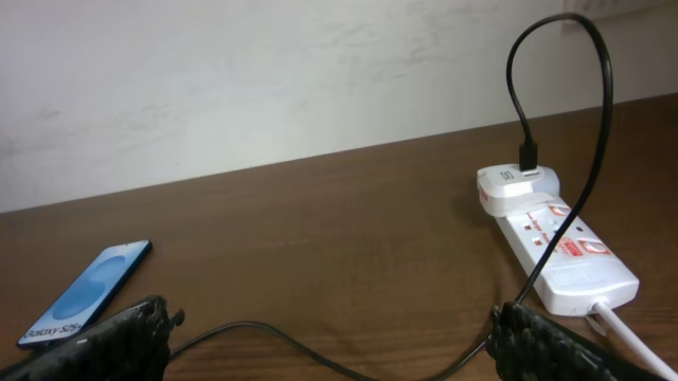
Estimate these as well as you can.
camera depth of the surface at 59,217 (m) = 0.640
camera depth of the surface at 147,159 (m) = 0.652
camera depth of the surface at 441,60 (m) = 0.548
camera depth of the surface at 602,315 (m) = 0.242
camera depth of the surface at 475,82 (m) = 0.563
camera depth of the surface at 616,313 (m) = 0.254
